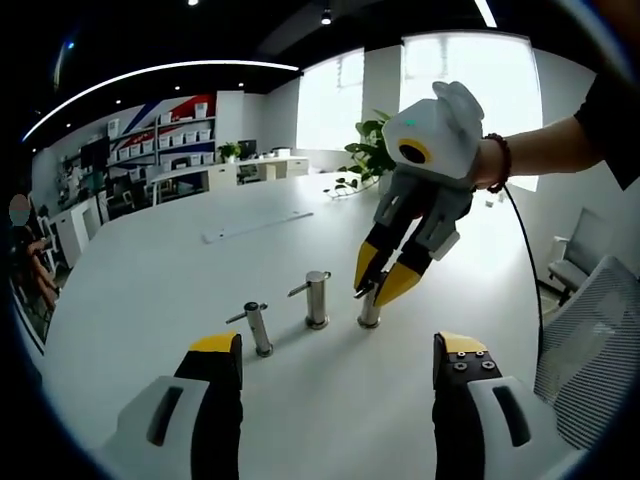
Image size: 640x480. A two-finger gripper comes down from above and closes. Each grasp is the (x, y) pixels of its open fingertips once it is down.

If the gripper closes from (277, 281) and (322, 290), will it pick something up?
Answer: No

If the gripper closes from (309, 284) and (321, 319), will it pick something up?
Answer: Yes

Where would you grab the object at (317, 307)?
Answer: [[288, 298], [340, 307]]

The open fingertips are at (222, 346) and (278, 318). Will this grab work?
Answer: Yes

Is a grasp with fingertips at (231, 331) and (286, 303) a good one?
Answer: No

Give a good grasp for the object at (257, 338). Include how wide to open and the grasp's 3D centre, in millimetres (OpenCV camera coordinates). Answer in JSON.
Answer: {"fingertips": [[243, 355], [263, 311]], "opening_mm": 55, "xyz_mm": [-71, 79, 170]}

